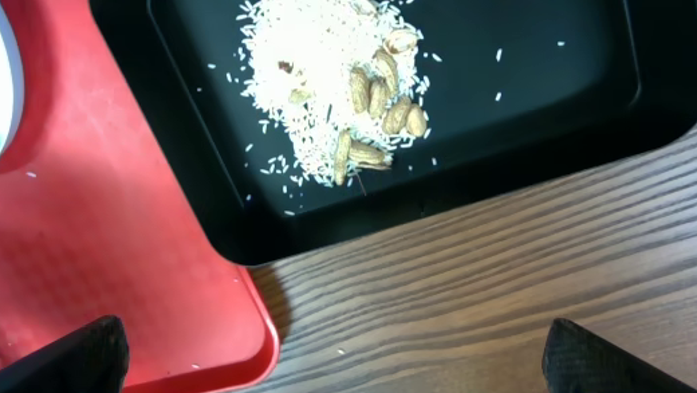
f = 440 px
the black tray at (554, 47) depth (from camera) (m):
0.236
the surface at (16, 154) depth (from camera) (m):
0.304
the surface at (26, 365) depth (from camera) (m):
0.068
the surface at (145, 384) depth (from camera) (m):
0.375
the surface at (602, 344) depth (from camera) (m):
0.080
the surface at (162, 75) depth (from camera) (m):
0.256
